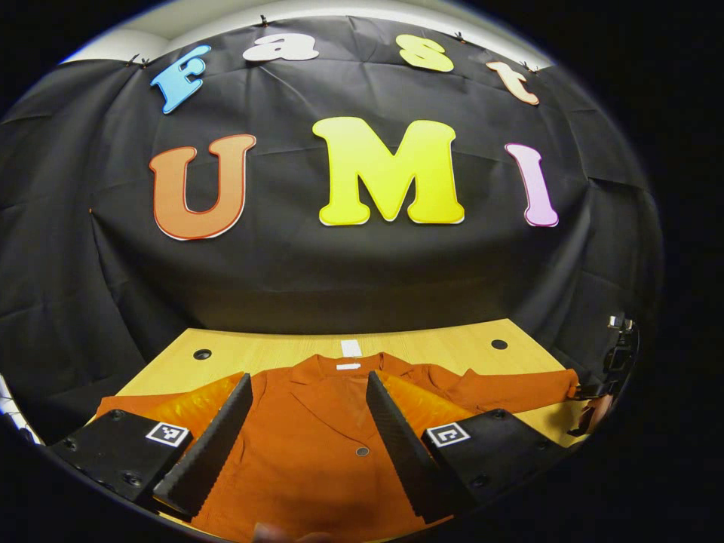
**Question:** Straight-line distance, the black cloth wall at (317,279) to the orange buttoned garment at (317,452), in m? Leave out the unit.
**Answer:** 0.431

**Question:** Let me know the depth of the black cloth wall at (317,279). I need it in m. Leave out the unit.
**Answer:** 0.577

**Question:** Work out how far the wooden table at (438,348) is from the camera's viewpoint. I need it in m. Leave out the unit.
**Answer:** 0.606

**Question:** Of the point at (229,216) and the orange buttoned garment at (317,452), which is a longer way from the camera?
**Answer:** point at (229,216)

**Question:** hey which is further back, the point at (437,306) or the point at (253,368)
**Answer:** point at (437,306)

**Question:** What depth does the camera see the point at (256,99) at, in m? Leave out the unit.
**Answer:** 0.432

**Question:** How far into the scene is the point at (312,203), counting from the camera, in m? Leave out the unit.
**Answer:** 0.515

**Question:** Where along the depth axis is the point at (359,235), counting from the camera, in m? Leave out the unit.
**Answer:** 0.544

